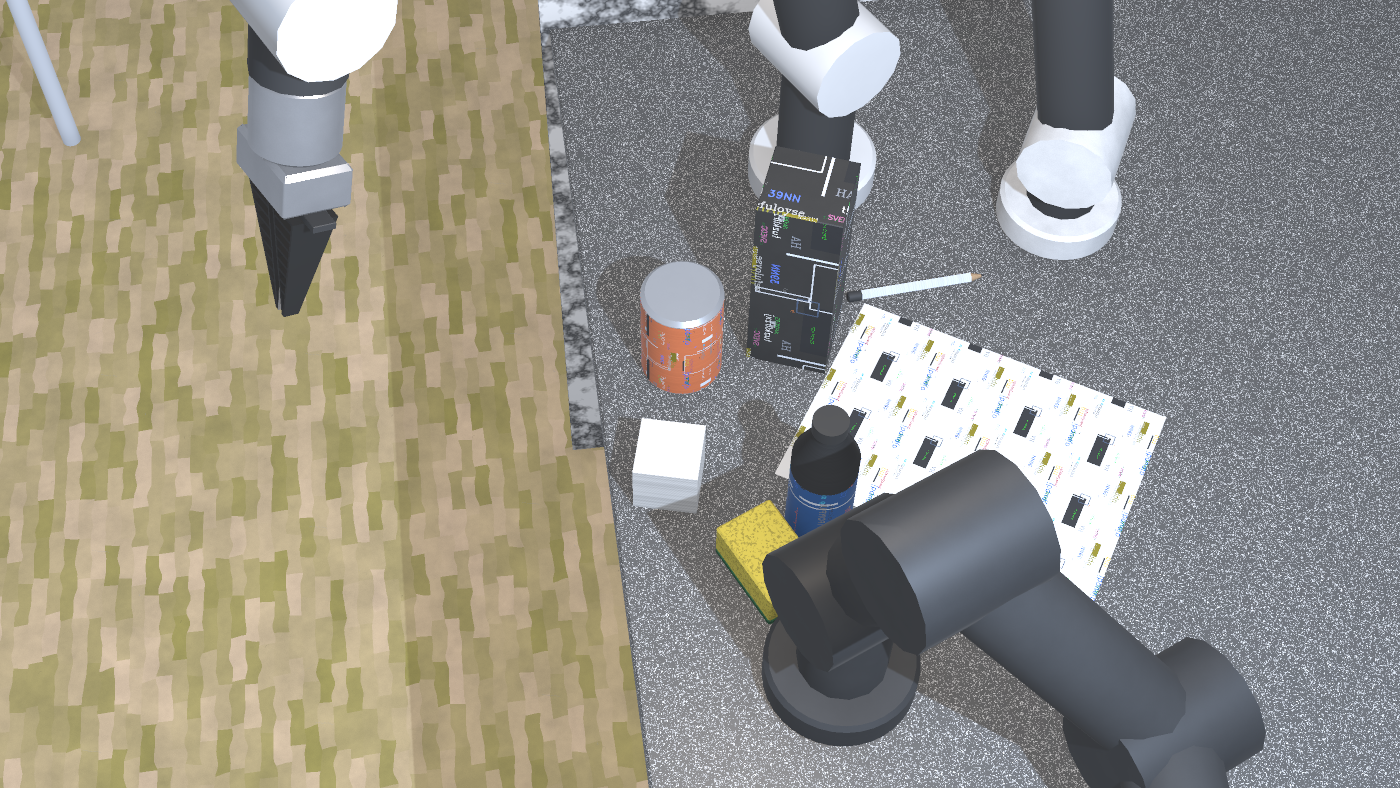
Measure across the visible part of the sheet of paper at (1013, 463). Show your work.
Actual span ≈ 29.6 cm
Opposite edges: (821, 387), (1129, 509)
Span in pixels = √((1129 − 821)² + (509 − 387)²) = 331 px
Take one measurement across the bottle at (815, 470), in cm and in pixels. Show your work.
Actual span ≈ 5.4 cm
Opposite edges: (790, 468), (857, 475)
Span in pixels = √((857 − 790)² + (475 − 468)²) = 67 px
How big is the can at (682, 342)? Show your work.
Actual span ≈ 12.3 cm
Opposite edges: (682, 261), (682, 393)
Span in pixels = 393 − 261 = 132 px
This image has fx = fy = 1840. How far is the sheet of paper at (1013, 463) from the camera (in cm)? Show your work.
Depth = focal length × actual span / span in pixels = 1840 × 29.6 / 331 = 164.5 cm
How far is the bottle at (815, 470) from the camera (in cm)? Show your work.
Depth = focal length × actual span / span in pixels = 1840 × 5.4 / 67 = 148.3 cm
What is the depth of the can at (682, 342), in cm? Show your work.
Depth = focal length × actual span / span in pixels = 1840 × 12.3 / 132 = 171.5 cm
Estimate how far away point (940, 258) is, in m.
1.775
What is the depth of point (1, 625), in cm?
245.5
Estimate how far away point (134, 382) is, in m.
2.677
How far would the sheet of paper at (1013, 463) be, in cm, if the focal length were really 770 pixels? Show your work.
Depth = focal length × actual span / span in pixels = 770 × 29.6 / 331 = 68.9 cm
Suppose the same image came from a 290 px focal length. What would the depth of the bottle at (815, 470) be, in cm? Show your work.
Depth = focal length × actual span / span in pixels = 290 × 5.4 / 67 = 23.4 cm
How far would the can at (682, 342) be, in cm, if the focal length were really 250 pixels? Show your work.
Depth = focal length × actual span / span in pixels = 250 × 12.3 / 132 = 23.3 cm
